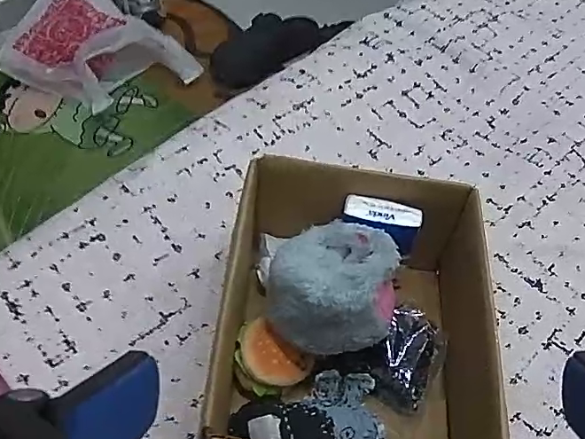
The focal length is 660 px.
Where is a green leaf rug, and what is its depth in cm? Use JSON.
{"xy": [16, 160], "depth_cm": 104.7}
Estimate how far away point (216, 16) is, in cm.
141.4
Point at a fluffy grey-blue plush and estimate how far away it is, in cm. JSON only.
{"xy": [331, 289], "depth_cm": 35.9}
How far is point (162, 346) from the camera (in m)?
0.42
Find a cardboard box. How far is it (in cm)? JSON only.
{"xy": [468, 311], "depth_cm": 41.5}
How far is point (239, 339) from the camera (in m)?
0.39
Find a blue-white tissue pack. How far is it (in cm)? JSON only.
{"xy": [384, 218], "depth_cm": 43.3}
